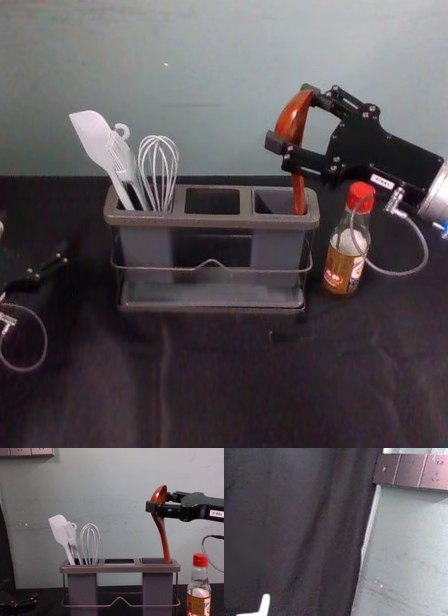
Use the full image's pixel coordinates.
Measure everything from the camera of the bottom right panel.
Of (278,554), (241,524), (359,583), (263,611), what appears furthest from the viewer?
(359,583)

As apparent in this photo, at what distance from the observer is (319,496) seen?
897 millimetres

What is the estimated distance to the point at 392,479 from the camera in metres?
0.87

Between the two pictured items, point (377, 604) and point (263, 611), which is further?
point (377, 604)

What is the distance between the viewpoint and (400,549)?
868 mm

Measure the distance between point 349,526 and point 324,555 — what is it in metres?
0.12

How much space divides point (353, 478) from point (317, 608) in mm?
433

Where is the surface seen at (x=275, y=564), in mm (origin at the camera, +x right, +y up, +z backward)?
(-185, -99, -903)

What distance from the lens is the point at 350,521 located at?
0.94 meters

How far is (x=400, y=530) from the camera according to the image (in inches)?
34.48

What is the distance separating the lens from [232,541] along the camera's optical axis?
2.729 feet

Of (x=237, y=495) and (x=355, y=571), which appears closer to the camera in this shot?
(x=237, y=495)

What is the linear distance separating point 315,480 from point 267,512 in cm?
16.6

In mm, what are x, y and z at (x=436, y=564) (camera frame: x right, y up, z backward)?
(257, -86, -775)

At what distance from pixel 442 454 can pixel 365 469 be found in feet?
0.77

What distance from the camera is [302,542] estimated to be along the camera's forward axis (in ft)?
2.99

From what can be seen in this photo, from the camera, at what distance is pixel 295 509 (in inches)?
34.71
